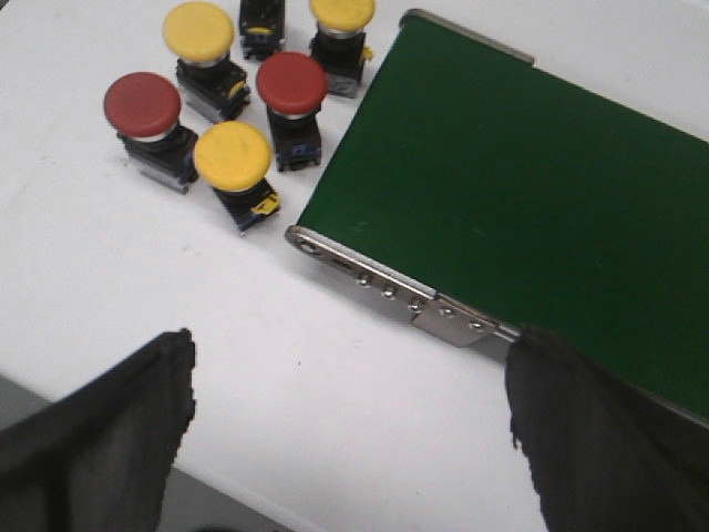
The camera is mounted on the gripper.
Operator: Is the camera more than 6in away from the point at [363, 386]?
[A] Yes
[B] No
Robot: [A] Yes
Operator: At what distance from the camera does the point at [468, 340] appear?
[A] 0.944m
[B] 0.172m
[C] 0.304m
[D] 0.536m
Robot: [C] 0.304m
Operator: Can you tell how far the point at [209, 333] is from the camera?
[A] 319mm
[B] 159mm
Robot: [A] 319mm
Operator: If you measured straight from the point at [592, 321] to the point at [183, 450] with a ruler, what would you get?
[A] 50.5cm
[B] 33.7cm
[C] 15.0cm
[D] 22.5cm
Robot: [D] 22.5cm
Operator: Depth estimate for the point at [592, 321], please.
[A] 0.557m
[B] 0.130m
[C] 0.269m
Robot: [C] 0.269m
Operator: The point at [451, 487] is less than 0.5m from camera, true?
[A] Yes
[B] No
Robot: [A] Yes
